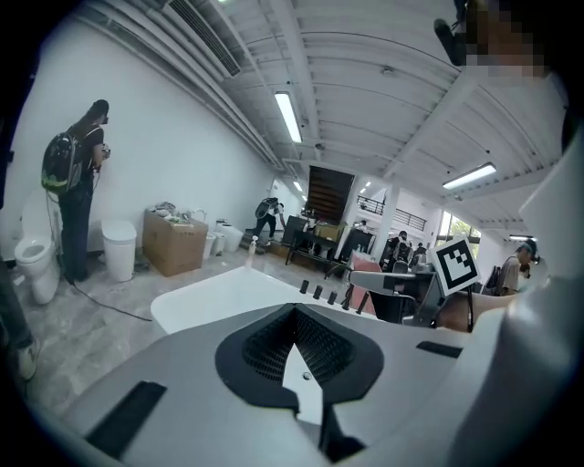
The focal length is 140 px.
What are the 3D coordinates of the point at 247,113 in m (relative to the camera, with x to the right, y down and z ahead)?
(-0.934, -2.528, 2.260)

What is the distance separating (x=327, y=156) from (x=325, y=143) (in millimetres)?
502

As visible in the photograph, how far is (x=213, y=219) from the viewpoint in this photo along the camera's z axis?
109.34 inches

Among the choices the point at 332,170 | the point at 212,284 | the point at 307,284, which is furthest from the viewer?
the point at 332,170

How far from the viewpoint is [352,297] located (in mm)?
1544

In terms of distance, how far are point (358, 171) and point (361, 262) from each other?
2.603 meters

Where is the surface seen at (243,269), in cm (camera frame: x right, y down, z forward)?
(-37.4, 27.0, 99.5)

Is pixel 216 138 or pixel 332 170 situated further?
pixel 332 170

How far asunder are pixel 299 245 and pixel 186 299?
10.713ft

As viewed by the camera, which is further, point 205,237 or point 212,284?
point 205,237

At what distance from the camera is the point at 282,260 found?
3.422 meters

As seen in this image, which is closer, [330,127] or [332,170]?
[330,127]

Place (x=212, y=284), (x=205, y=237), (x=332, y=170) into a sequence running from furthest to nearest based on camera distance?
(x=332, y=170) > (x=205, y=237) > (x=212, y=284)

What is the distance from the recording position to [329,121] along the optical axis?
2028 mm

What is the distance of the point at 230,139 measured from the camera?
2.432 m

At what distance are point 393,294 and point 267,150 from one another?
12.336 ft

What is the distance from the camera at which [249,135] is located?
2.492 m

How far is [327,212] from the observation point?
490.7 cm

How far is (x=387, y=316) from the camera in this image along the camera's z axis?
205 millimetres

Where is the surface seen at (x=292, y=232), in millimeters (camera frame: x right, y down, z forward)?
(1, -54, 3731)

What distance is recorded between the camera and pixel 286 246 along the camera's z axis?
145.29 inches

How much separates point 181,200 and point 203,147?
100.9cm

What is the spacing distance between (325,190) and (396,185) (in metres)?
2.128
